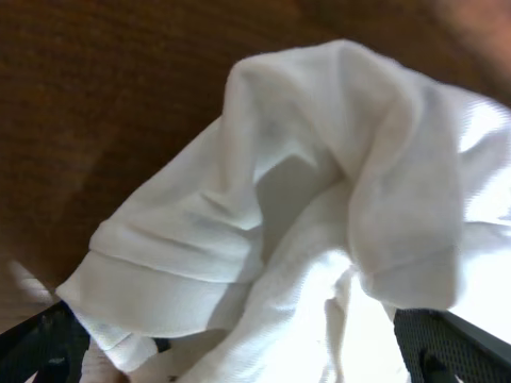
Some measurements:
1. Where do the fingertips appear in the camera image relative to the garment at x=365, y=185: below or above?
below
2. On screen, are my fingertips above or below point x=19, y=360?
above
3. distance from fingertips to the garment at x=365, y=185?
around 5 cm
